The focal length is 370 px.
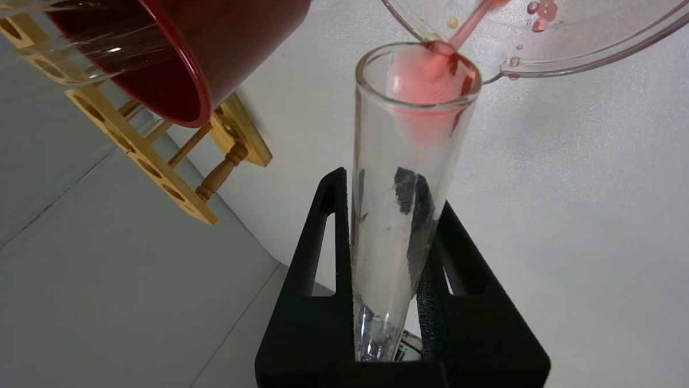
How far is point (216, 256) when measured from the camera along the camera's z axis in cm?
65.5

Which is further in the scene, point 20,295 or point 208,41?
point 20,295

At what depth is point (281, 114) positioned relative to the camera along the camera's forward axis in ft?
0.952

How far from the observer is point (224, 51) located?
0.119 metres

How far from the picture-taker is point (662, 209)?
165 millimetres

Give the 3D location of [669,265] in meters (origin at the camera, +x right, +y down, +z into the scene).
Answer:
(0.166, 0.036, 0.188)

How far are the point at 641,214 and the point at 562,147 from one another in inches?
2.00

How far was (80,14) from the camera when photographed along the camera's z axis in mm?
138

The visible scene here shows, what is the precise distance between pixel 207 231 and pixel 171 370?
25.0 cm

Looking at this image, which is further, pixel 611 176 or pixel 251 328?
pixel 251 328

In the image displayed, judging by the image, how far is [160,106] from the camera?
0.156 meters

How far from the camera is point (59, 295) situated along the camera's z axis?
455 millimetres

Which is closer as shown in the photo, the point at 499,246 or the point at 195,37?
the point at 195,37

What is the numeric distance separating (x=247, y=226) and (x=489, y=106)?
57.5 centimetres

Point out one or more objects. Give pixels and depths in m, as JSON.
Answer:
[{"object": "container", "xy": [587, 47], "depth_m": 0.095}]

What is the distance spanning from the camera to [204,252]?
631 mm

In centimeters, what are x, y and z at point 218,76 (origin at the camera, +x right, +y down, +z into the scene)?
(-4.1, -3.8, 12.1)

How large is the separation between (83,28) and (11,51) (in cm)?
31.0
